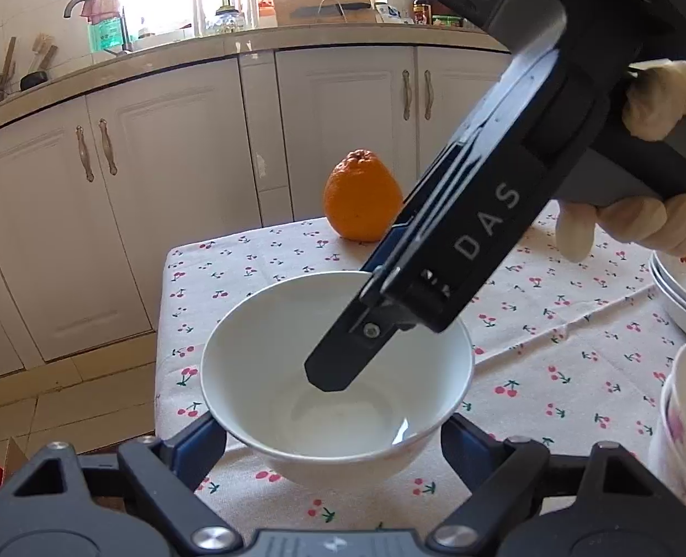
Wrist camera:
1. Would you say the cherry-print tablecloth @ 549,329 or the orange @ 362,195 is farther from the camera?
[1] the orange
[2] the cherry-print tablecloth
[1]
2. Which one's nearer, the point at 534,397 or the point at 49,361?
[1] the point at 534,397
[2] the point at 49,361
[1]
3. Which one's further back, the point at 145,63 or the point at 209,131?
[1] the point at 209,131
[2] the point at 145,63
[1]
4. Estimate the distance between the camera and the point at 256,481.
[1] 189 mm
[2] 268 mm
[1]
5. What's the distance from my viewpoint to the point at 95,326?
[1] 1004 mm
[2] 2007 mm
[1]
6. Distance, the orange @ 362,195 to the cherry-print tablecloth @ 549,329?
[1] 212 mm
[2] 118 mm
[1]
